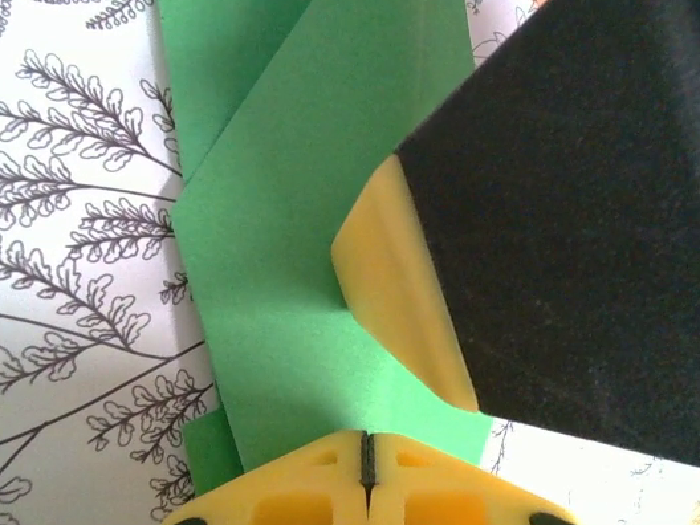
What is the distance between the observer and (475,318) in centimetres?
6.4

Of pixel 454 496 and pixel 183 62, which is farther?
pixel 183 62

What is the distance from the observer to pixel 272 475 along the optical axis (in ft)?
0.243

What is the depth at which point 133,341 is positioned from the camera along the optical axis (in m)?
0.087

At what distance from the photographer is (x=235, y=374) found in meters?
0.095

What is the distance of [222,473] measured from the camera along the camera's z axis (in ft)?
0.305

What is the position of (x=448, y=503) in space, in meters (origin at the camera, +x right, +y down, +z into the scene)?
(0.014, 0.033, 0.070)

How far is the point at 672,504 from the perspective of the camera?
217 mm

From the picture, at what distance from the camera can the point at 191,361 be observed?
9.2cm

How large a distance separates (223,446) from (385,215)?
55 mm

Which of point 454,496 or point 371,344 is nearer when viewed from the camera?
point 454,496

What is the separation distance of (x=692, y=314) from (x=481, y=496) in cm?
3.6

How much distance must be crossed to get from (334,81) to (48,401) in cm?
8.1

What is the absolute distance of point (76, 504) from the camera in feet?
0.259

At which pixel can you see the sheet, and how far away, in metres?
(287, 218), 0.102 metres

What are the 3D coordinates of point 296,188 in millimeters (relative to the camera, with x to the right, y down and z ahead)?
(-11, -15, 104)

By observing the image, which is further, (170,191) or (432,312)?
(170,191)
